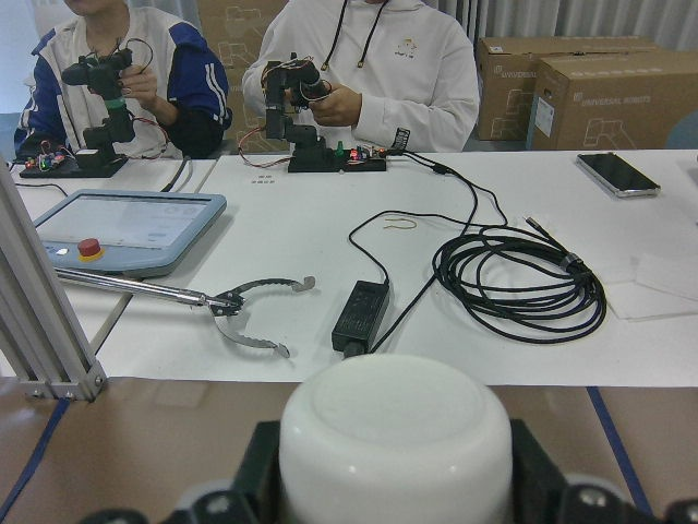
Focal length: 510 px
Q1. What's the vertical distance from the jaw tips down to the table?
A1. 30.3 centimetres

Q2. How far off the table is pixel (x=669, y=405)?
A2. 7.7 centimetres

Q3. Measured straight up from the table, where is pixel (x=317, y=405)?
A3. 34.3 centimetres

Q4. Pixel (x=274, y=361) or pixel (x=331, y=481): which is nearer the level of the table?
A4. pixel (x=274, y=361)

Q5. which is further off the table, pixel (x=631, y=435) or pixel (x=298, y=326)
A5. pixel (x=631, y=435)

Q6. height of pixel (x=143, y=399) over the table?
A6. 7.8 centimetres

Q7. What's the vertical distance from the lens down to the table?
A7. 44.5 centimetres

